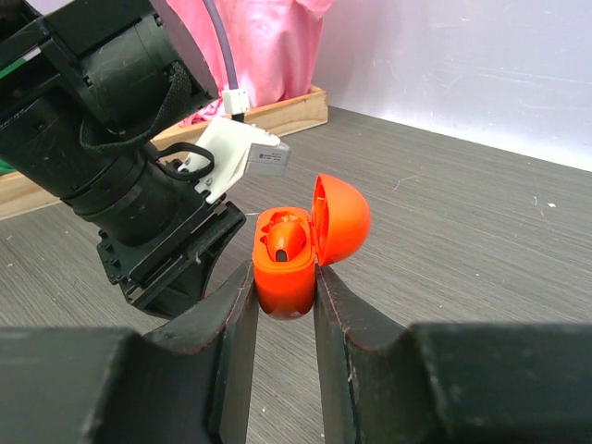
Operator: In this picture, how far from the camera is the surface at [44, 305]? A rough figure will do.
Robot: 14in
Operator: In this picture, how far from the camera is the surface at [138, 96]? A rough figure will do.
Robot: 7in
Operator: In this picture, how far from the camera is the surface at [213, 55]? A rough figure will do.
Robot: 25in
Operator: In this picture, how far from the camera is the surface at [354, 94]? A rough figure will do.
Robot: 26in
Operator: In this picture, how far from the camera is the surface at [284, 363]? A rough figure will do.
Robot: 11in
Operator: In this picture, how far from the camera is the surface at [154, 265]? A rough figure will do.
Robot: 9in
